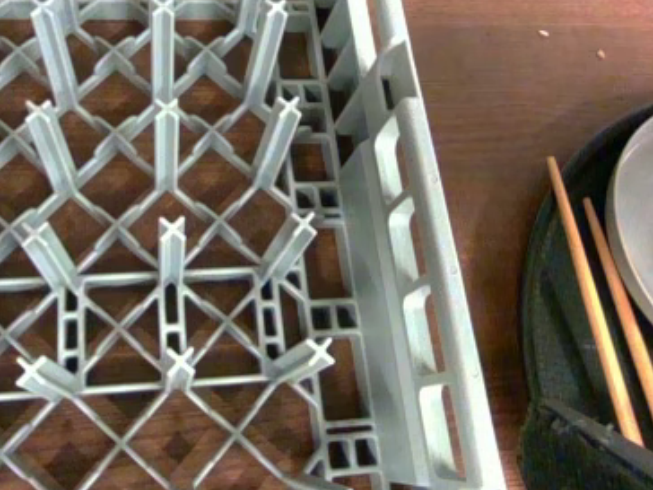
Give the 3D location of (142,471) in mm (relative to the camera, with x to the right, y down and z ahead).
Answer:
(-89, 110, 275)

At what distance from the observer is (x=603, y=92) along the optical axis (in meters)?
0.430

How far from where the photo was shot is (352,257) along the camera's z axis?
0.325m

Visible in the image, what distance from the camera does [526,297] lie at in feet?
1.117

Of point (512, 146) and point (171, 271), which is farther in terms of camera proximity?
point (512, 146)

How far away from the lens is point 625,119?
0.400 meters

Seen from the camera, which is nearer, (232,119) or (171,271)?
(171,271)

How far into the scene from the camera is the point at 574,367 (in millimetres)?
352

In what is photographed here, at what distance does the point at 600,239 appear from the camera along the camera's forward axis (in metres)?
0.368

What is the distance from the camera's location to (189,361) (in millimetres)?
268

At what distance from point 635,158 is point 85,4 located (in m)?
0.358

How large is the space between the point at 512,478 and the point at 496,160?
7.40 inches

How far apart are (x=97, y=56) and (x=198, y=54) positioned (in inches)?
2.38

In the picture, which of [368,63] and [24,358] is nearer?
[24,358]

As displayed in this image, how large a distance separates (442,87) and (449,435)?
0.232 m

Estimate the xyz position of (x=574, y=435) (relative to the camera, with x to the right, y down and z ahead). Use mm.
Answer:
(34, 27, 88)

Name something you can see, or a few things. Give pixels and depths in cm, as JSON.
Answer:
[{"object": "grey rack", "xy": [167, 262], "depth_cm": 26.5}]

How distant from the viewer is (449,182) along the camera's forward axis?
37.5 centimetres
